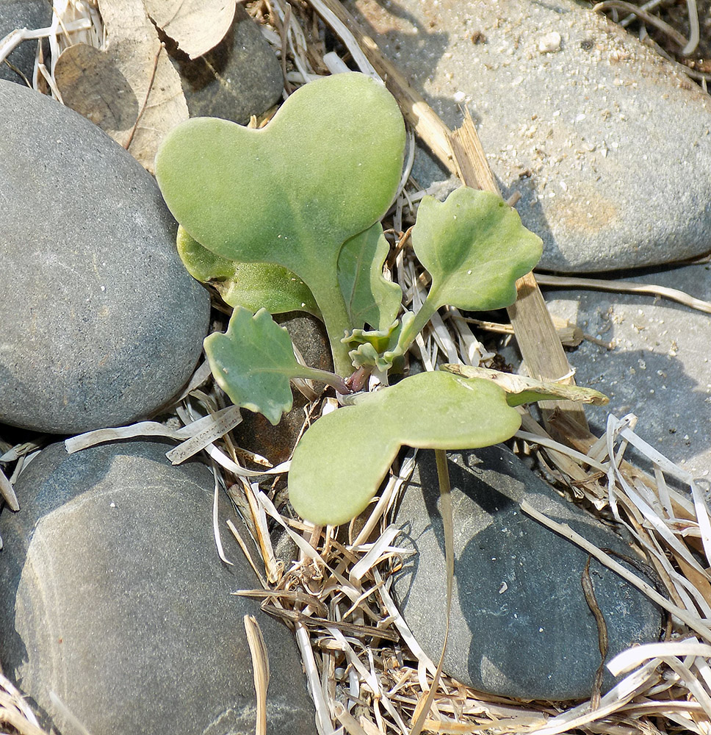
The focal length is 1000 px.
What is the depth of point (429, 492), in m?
0.132
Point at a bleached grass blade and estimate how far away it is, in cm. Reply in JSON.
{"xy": [121, 434], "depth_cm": 13.0}
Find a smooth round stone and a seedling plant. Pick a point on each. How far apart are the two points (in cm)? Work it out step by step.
Smooth round stone: pixel (513, 583), depth ≈ 12.7 cm
Seedling plant: pixel (332, 271), depth ≈ 13.0 cm
Gap across the image ≈ 4.6 cm
Depth gap = 13.0 - 12.7 = 0.3 cm
Straight-line distance = √(gap across the image² + depth gap²) = √(4.6² + 0.3²) = 4.6 cm
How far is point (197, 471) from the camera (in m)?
0.135
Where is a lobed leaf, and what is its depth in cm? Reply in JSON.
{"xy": [381, 434], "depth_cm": 10.8}
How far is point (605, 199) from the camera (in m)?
0.142
